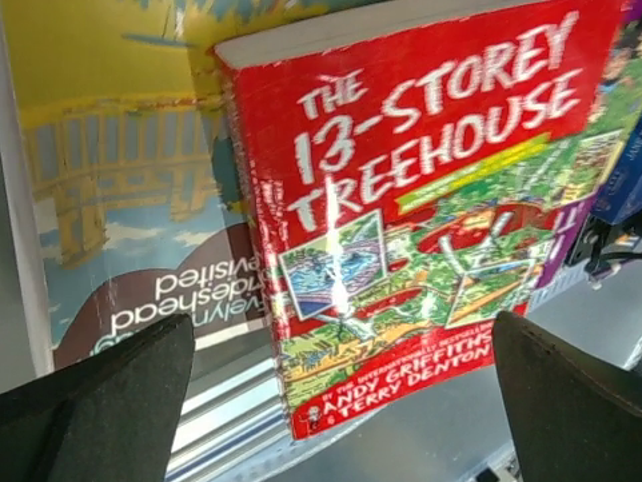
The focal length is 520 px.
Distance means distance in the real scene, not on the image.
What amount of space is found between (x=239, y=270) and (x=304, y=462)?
27.1 cm

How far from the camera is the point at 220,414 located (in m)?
0.31

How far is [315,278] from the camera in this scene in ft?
0.61

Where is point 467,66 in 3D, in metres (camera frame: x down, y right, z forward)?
(-0.052, 0.044, 0.155)

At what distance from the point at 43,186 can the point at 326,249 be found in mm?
88

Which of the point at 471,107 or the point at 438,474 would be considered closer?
the point at 471,107

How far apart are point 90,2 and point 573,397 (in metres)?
0.13

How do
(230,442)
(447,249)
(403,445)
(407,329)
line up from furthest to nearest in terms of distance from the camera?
(403,445)
(230,442)
(407,329)
(447,249)

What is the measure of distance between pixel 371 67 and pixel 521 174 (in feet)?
0.29

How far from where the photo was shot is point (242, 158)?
150mm

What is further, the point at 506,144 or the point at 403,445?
the point at 403,445

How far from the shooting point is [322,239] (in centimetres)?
17.6

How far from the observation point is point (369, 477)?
50.0cm

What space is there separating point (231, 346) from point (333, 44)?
0.19 m

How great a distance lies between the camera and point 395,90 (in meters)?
0.15

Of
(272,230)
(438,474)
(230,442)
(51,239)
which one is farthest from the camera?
(438,474)

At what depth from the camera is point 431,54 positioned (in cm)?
14.8

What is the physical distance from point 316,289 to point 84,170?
0.09 metres

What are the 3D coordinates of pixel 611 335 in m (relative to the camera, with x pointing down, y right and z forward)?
(0.135, 0.416, 0.722)

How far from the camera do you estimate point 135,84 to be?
0.13 meters

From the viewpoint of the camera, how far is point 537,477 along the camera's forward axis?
0.367ft

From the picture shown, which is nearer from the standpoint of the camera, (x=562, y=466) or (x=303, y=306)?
(x=562, y=466)

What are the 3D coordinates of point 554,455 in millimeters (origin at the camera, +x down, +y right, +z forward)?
(44, 48, 103)
